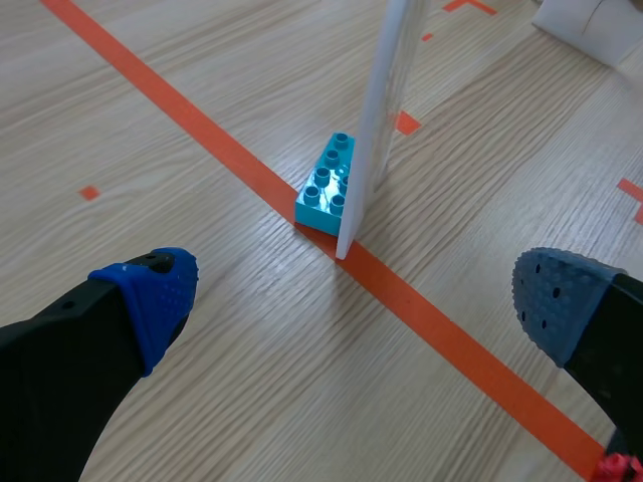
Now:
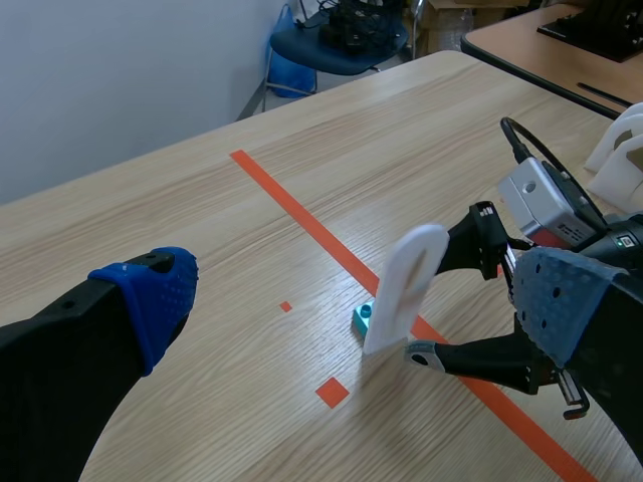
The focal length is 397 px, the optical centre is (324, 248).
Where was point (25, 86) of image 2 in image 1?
out of view
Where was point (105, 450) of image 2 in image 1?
out of view
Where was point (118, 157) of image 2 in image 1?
out of view
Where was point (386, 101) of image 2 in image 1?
out of view
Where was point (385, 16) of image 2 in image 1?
out of view
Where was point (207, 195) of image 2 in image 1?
out of view
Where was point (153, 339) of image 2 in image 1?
on the gripper
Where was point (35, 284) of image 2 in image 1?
out of view
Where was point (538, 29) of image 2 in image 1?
out of view
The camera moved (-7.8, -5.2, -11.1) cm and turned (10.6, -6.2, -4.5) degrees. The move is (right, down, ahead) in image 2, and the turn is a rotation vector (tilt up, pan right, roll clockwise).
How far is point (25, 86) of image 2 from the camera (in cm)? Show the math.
Same point in image 1: out of view, so can't triangulate
Depth by eye ~ 75.4 cm
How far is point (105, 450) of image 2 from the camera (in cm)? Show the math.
Same point in image 1: out of view, so can't triangulate
Depth by eye ~ 28.2 cm
